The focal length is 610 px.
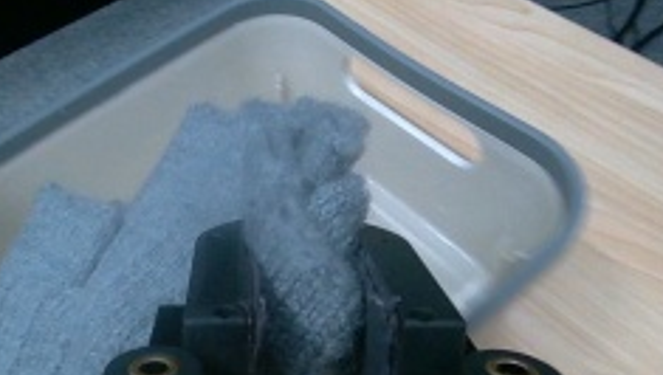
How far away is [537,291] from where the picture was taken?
0.308 m

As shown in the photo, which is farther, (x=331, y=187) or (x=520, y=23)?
(x=520, y=23)

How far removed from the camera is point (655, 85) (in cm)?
39.6

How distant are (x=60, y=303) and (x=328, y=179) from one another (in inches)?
2.53

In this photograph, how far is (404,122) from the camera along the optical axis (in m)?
0.303

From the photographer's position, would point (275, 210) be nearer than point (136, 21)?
Yes

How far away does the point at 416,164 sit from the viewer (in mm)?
309

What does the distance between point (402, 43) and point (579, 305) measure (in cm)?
20.5

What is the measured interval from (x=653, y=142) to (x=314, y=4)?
0.666 ft

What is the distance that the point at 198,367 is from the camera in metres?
0.068

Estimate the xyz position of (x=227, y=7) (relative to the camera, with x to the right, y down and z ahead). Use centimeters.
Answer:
(-5.2, -8.9, 30.8)

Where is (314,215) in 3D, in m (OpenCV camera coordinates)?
(-0.003, 0.005, 0.099)

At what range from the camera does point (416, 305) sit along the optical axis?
80mm

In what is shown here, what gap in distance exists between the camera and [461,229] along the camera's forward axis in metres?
0.308

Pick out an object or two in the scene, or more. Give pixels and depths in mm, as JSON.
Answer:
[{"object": "bin", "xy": [540, 170], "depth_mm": 252}]

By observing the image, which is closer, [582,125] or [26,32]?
[582,125]

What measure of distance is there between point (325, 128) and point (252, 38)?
219 millimetres

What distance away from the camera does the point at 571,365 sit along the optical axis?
11.18 inches
